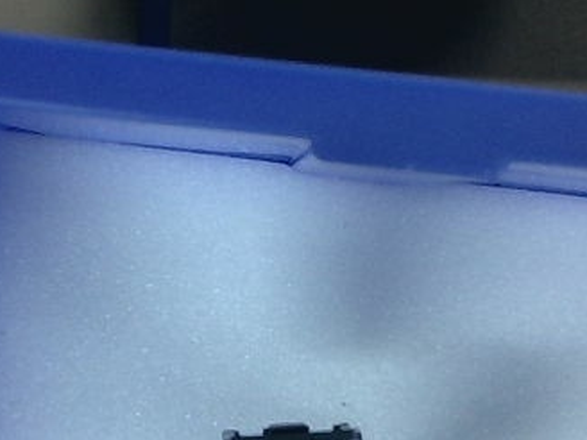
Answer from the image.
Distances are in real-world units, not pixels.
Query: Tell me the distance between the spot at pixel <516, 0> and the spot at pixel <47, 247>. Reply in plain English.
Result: Somewhere around 6.4 inches.
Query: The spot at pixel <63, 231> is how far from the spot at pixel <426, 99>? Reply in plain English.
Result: Around 5.5 inches.
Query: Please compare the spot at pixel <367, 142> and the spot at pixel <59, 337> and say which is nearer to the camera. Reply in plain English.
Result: The spot at pixel <367, 142>, it seems.
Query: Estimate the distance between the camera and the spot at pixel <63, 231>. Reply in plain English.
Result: It's about 9.3 inches away.
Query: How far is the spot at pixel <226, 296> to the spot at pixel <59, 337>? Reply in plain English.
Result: approx 2.0 inches
